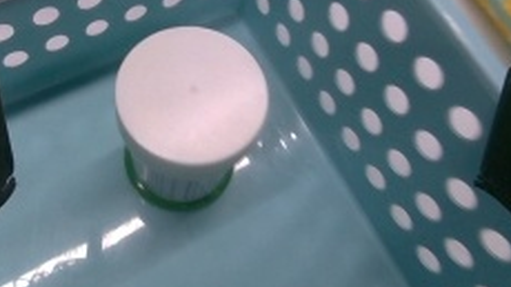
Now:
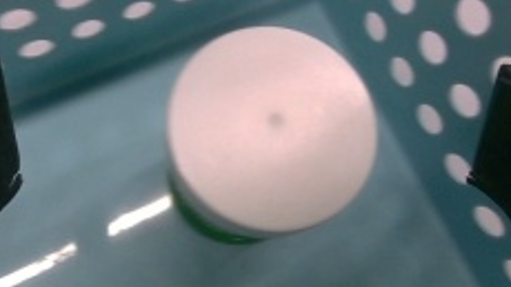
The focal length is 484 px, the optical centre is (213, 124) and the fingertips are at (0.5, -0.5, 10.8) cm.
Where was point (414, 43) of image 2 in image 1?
[308, 43]
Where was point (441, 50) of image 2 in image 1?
[324, 45]
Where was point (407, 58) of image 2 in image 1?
[306, 56]
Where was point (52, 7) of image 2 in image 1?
[28, 24]
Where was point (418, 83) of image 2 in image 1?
[315, 74]
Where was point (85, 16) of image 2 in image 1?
[54, 32]
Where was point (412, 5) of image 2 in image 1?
[302, 14]
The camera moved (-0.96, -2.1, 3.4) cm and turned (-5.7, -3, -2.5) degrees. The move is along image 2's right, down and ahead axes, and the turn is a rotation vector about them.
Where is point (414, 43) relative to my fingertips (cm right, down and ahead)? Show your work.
Match in image 1: (308, 43)
Lens distortion: small
Without the rotation = (308, 43) rotated by (5.7, 3, 2.5) degrees = (342, -4)
Parallax in x = 342 - 414 = -72 px
Pixels from centre = 342 - 213 = 129 px
Depth = (focal length * move right - pixels from centre * move ahead) / parallax = (484 * (-0.96) - 129 * 3.4) / (-72) = (-464.64 - 438.6) / (-72) = -903.24 / (-72) = 12.5 cm
Right of the camera = (x - centre x) * depth / focal length = (414 - 213) * 12.5 / 484 = 5.2 cm
Down from the camera = (y - centre y) * depth / focal length = (43 - 124) * 12.5 / 484 = -2.1 cm
From the fingertips = (right, down, depth) - fingertips = (5.2, -2.1, 12.5) - (0.5, -0.5, 10.8) = (4.7, -1.6, 1.7) cm
Is that point where the fingertips would close? no
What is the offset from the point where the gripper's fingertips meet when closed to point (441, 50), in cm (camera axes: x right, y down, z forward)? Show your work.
Match in image 1: (324, 45)
Lens distortion: small
Without the rotation = (324, 45) rotated by (5.7, 3, 2.5) degrees = (358, -1)
Parallax in x = 358 - 441 = -83 px
Pixels from centre = 358 - 213 = 145 px
Depth = (focal length * move right - pixels from centre * move ahead) / parallax = (484 * (-0.96) - 145 * 3.4) / (-83) = (-464.64 - 493) / (-83) = -957.64 / (-83) = 11.5 cm
Right of the camera = (x - centre x) * depth / focal length = (441 - 213) * 11.5 / 484 = 5.4 cm
Down from the camera = (y - centre y) * depth / focal length = (50 - 124) * 11.5 / 484 = -1.8 cm
From the fingertips = (right, down, depth) - fingertips = (5.4, -1.8, 11.5) - (0.5, -0.5, 10.8) = (4.9, -1.3, 0.7) cm
Is that point where the fingertips would close? maybe
